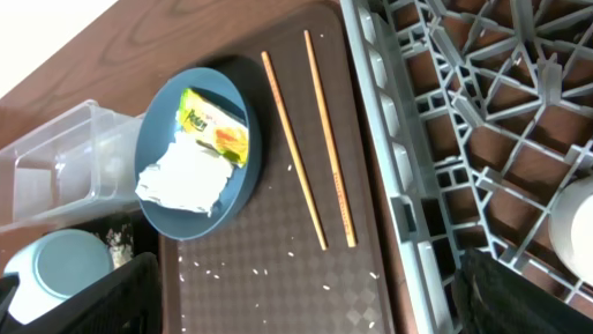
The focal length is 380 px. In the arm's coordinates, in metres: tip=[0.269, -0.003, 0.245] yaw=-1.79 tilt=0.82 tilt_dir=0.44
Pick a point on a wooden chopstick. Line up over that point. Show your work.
Wooden chopstick: pixel (347, 222)
Where the gripper would land: (472, 238)
Error right in the image ≈ -0.111 m
Error up in the image ≈ 0.012 m
Image right, in the arm's axes = (cos(yaw), sin(yaw)) = (cos(-1.79), sin(-1.79)) = (-0.217, -0.976)
Image up, in the arm's axes = (-sin(yaw), cos(yaw)) = (0.976, -0.217)
Move = error right × image right + error up × image up = -0.111 × (-0.217, -0.976) + 0.012 × (0.976, -0.217) = (0.036, 0.106) m
Goal = tip + move = (0.269, -0.003) + (0.036, 0.106) = (0.305, 0.103) m
Length of the move = √(0.036² + 0.106²) = 0.112 m
Lined up already (within 0.02 m)? 0.112 ≥ 0.02, so no
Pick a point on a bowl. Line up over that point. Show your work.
Bowl: pixel (184, 224)
Where the gripper would land: (472, 238)
Error right in the image ≈ -0.319 m
Error up in the image ≈ 0.007 m
Image right, in the arm's axes = (cos(yaw), sin(yaw)) = (cos(-1.79), sin(-1.79)) = (-0.217, -0.976)
Image up, in the arm's axes = (-sin(yaw), cos(yaw)) = (0.976, -0.217)
Move = error right × image right + error up × image up = -0.319 × (-0.217, -0.976) + 0.007 × (0.976, -0.217) = (0.076, 0.310) m
Goal = tip + move = (0.269, -0.003) + (0.076, 0.310) = (0.345, 0.307) m
Length of the move = √(0.076² + 0.310²) = 0.319 m
Lined up already (within 0.02 m)? 0.319 ≥ 0.02, so no
